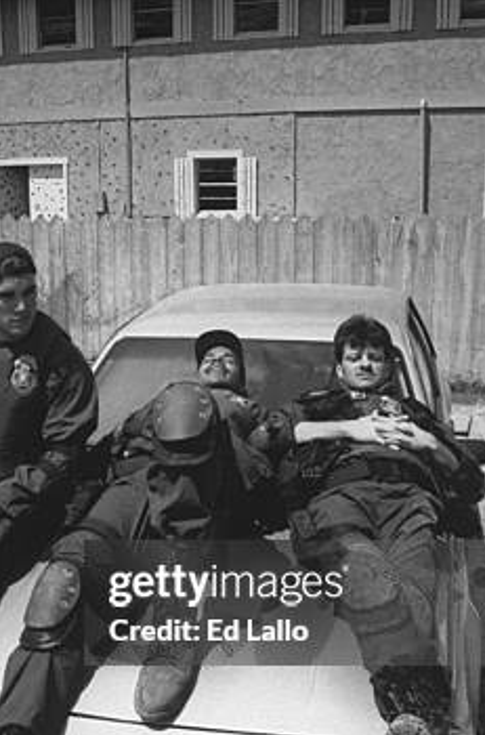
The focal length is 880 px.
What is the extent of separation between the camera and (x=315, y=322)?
422cm

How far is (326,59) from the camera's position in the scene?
1612cm

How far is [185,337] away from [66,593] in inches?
71.5

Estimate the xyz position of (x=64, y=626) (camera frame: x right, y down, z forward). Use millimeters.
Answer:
(-511, 742, 2463)

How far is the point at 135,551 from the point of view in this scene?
9.28 ft

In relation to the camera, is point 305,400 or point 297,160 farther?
point 297,160

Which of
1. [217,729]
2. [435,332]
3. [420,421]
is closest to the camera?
[217,729]

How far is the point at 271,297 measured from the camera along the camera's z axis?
4.81 m

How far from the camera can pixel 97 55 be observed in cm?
1697

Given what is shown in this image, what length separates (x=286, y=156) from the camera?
16497 millimetres

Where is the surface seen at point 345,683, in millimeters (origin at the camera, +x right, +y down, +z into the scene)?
(283, 874, 2427)

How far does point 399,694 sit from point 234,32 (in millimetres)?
15795

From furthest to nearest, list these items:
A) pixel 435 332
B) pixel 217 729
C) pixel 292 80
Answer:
pixel 292 80
pixel 435 332
pixel 217 729

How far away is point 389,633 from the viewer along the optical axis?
7.98ft

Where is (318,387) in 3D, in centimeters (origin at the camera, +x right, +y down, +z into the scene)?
(34, 9, 395)

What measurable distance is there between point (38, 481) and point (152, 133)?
14.7 m

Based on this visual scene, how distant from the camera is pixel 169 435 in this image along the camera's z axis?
9.07 feet

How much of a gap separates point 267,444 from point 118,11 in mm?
15305

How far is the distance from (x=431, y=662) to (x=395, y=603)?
0.19 metres

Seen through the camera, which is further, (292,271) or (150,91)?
(150,91)

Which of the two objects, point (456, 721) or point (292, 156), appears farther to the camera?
point (292, 156)

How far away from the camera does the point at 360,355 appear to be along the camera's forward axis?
355 cm

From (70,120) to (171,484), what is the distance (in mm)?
15663
